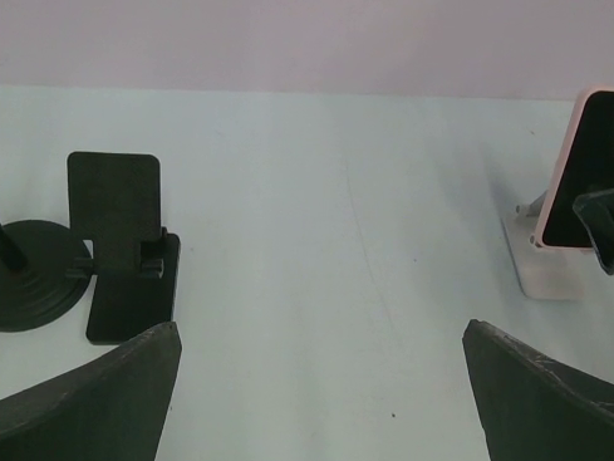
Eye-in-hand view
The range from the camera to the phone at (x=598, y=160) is 0.43 m.
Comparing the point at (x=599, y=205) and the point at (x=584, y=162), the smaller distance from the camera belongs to the point at (x=599, y=205).
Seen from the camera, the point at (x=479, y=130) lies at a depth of 0.63 m.
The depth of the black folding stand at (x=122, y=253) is 0.39 m.
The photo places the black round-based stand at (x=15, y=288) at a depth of 0.43 m.
